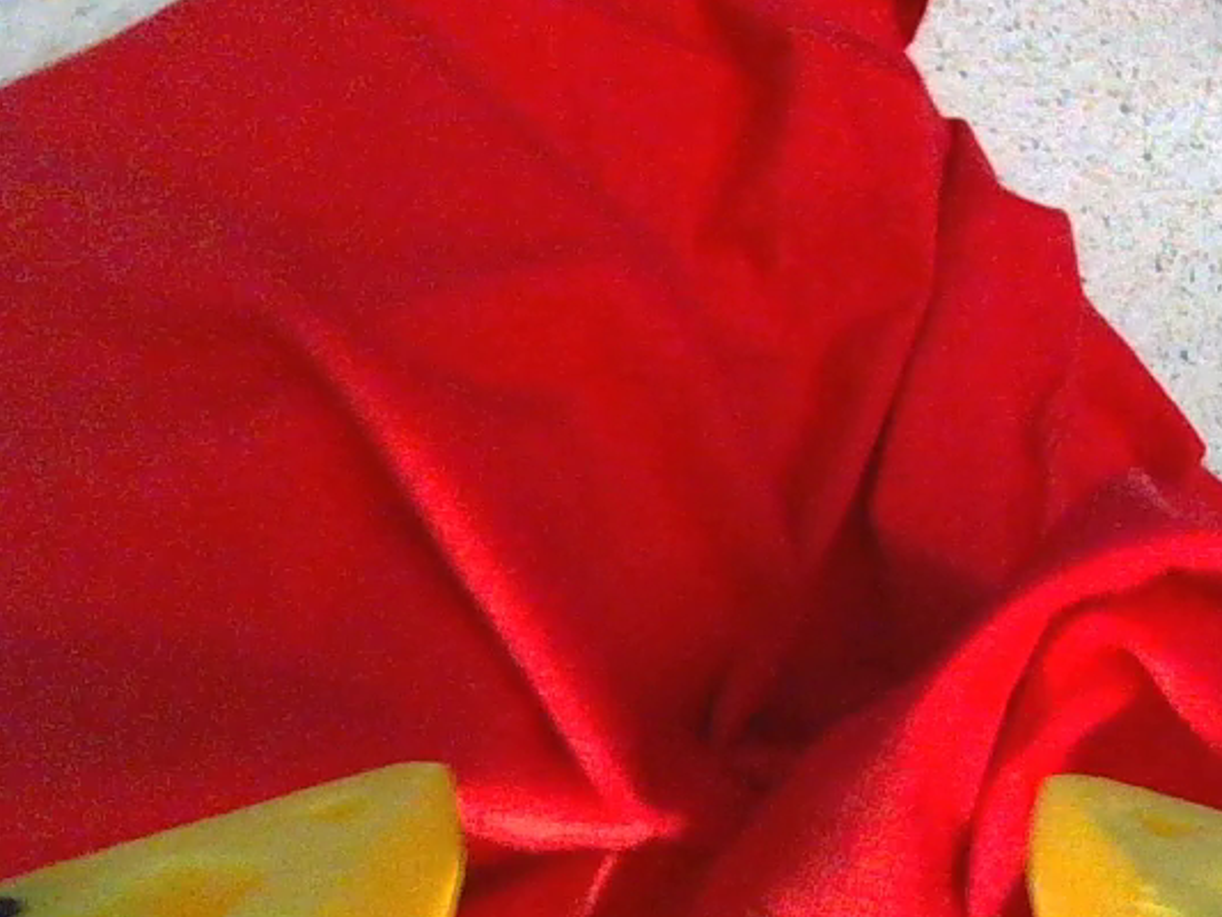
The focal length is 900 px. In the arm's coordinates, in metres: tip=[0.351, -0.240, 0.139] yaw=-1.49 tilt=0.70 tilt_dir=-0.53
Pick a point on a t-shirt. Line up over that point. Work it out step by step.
T-shirt: at (572, 356)
Where the gripper would land: (613, 742)
Error right in the picture ≈ -0.002 m
Error up in the picture ≈ 0.062 m
Picture right, in the arm's axes = (cos(yaw), sin(yaw)) = (cos(-1.49), sin(-1.49)) = (0.081, -0.997)
Picture up, in the arm's axes = (-sin(yaw), cos(yaw)) = (0.997, 0.081)
Move = error right × picture right + error up × picture up = -0.002 × (0.081, -0.997) + 0.062 × (0.997, 0.081) = (0.062, 0.007) m
New position = tip + move = (0.351, -0.240) + (0.062, 0.007) = (0.413, -0.233) m
Length of the move = √(0.062² + 0.007²) = 0.062 m
Already lined up (within 0.02 m)? 0.062 ≥ 0.02, so no
